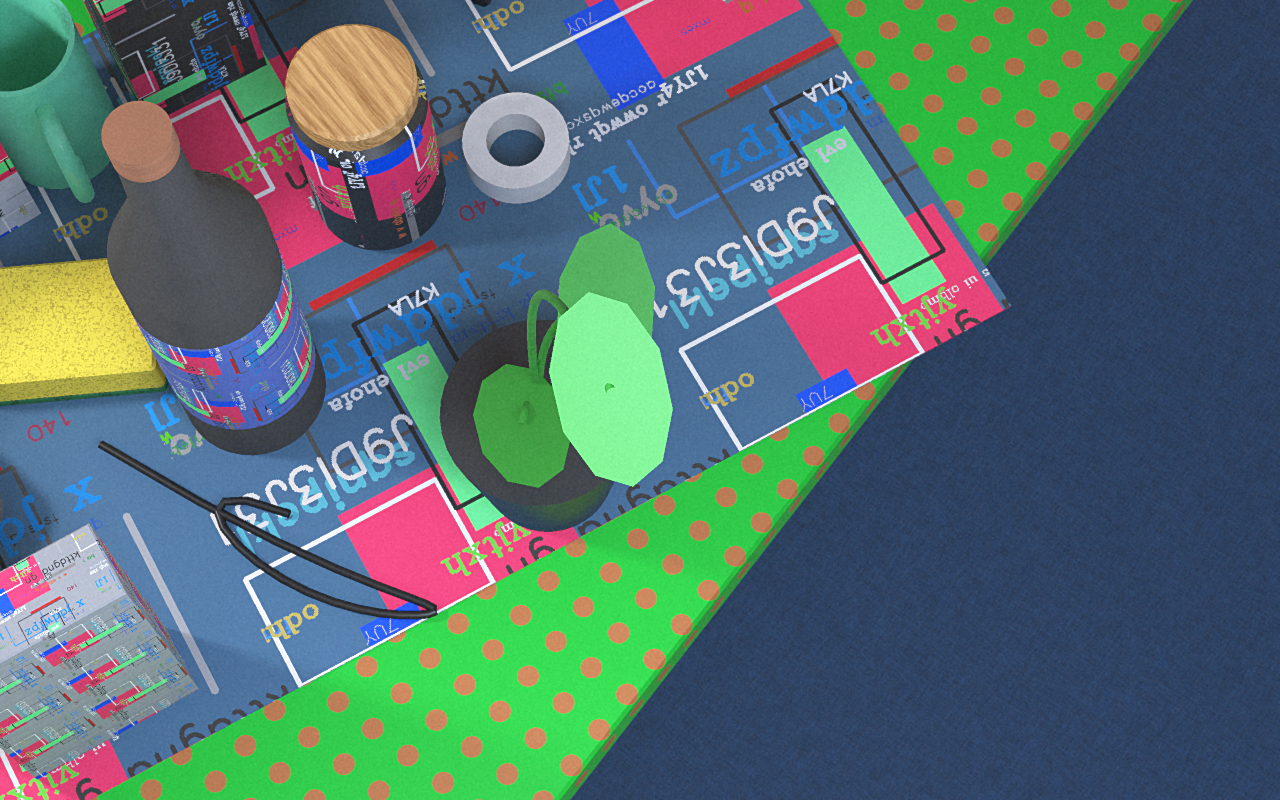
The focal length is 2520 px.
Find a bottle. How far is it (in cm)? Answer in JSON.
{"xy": [209, 291], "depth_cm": 114.2}
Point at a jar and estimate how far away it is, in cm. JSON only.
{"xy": [366, 136], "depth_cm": 124.1}
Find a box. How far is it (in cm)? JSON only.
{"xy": [78, 654], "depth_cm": 114.9}
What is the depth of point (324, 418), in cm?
133.2
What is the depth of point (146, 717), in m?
1.274
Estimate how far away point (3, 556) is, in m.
1.308
